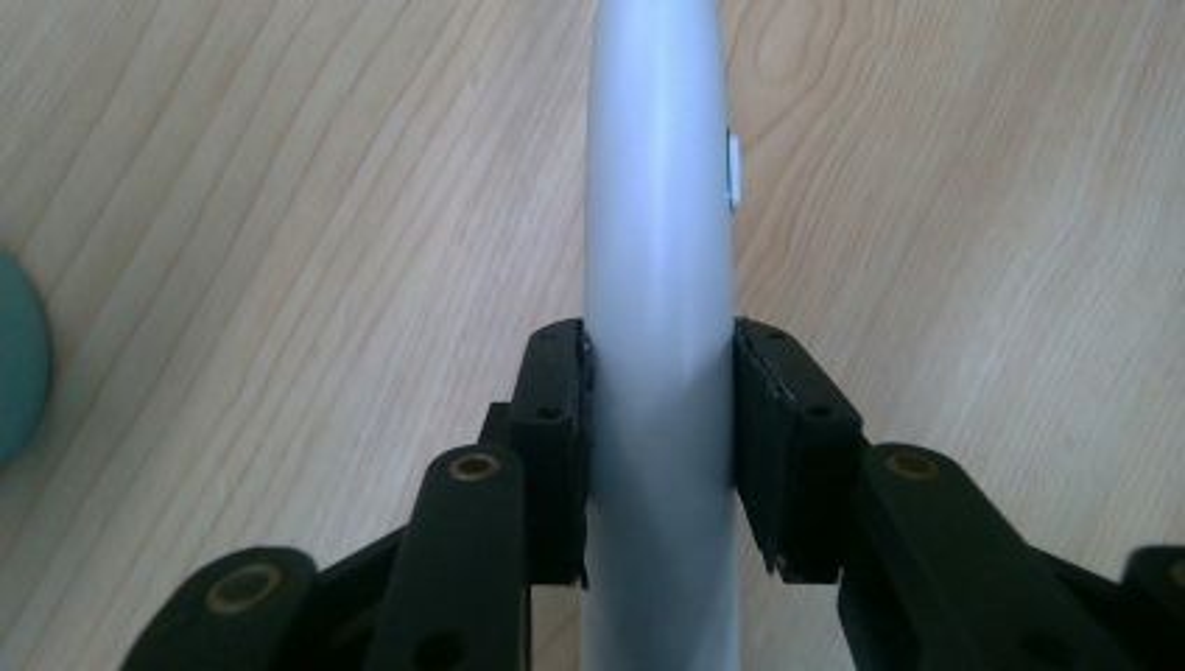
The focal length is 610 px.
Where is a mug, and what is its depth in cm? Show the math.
Position in the image: (23, 359)
Opposite edges: (26, 272), (26, 443)
Size in pixels = 443 - 272 = 171 px
Real size ≈ 3.6 cm
Depth = focal length * real size / size in pixels = 610 * 3.6 / 171 = 12.8 cm
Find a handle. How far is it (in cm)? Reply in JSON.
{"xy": [660, 306], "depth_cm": 8.9}
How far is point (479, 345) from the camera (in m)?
0.13
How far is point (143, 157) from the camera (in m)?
0.13
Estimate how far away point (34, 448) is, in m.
0.13
